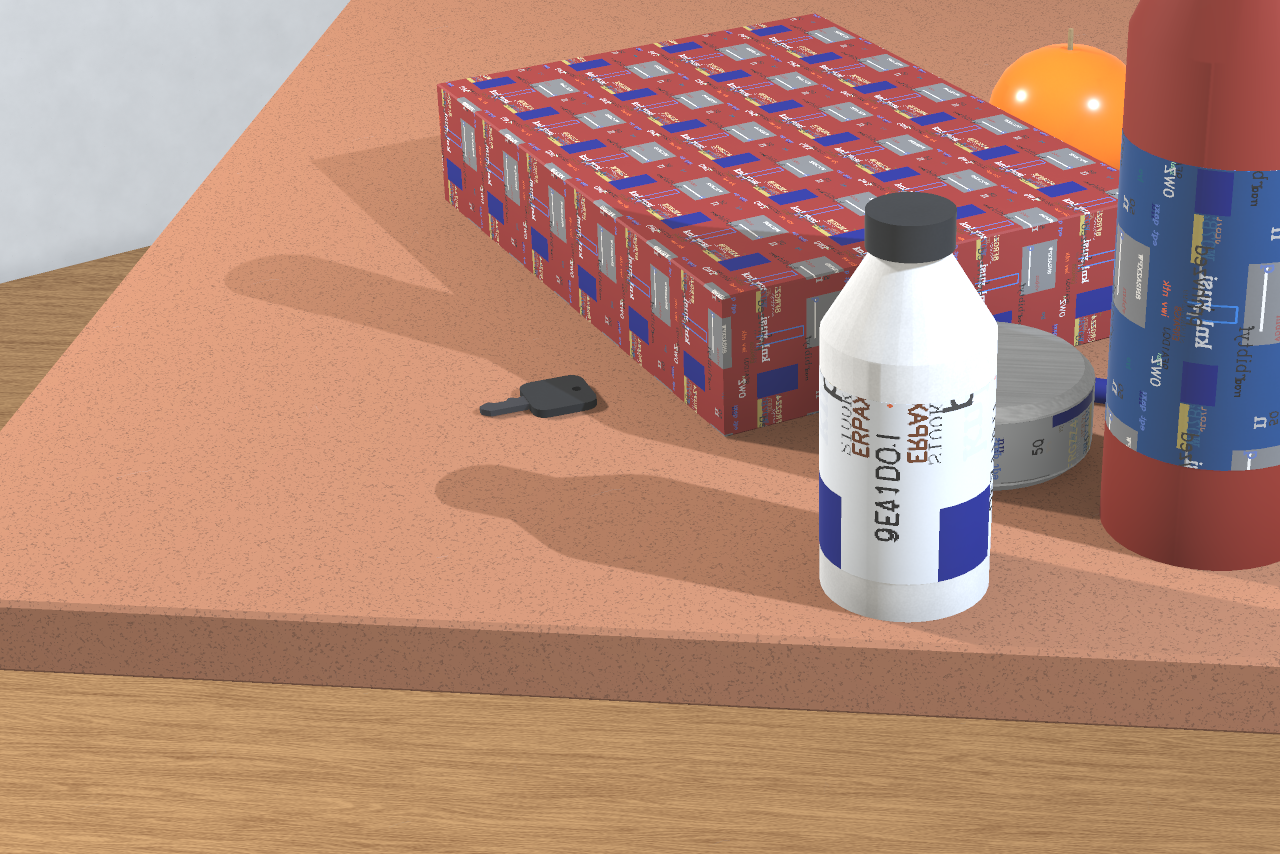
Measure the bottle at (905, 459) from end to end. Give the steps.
Physical size ~ 14.7 cm
Endpoints: (902, 621), (912, 192)
Size in the image = sqrt((912 - 902)**2 + (621 - 192)**2) = 429 px
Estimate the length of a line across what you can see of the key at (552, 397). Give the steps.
Physical size ~ 4.7 cm
Endpoints: (480, 411), (592, 390)
Size in the image = sqrt((592 - 480)**2 + (411 - 390)**2) = 114 px
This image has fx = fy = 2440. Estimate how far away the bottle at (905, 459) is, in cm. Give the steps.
Depth = focal length * physical size / size in the image = 2440 * 14.7 / 429 = 83.6 cm
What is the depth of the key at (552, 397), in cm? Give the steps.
Depth = focal length * physical size / size in the image = 2440 * 4.7 / 114 = 100.6 cm
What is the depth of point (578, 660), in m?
0.84
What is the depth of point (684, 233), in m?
0.99
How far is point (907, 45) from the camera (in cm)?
138.6
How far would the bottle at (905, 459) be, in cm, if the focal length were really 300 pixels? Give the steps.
Depth = focal length * physical size / size in the image = 300 * 14.7 / 429 = 10.3 cm
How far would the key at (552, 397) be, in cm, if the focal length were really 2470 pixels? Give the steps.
Depth = focal length * physical size / size in the image = 2470 * 4.7 / 114 = 101.8 cm
